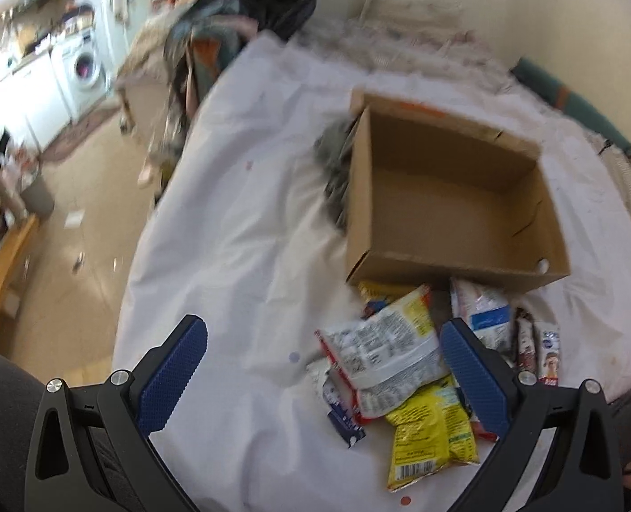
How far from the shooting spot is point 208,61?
1.283 feet

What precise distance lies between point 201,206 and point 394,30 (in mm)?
1490

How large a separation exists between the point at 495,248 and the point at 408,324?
0.21 m

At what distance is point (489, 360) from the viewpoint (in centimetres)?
7.3

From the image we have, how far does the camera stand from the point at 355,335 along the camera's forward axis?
224mm

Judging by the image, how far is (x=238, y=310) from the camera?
26.3cm

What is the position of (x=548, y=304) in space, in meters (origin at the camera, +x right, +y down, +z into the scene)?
(0.332, 0.077, 0.286)

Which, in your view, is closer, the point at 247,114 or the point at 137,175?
the point at 247,114

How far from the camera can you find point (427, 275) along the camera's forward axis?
24.1 cm

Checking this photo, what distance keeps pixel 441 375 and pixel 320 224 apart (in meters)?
0.22

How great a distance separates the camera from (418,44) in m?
1.09

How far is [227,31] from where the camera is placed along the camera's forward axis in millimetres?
362

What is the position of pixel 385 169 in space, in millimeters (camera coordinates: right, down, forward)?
(96, -118, 360)

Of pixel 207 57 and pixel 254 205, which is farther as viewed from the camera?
pixel 207 57

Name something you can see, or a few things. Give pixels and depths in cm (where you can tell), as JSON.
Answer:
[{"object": "yellow bag", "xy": [433, 432], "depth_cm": 18.2}, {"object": "grey cloth", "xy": [335, 177], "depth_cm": 38.9}, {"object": "washing machine", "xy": [84, 70]}, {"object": "empty open cardboard box", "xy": [451, 222], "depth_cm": 33.7}]

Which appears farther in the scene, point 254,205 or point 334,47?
point 334,47

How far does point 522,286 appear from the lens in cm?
25.4

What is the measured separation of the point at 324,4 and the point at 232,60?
3.869ft
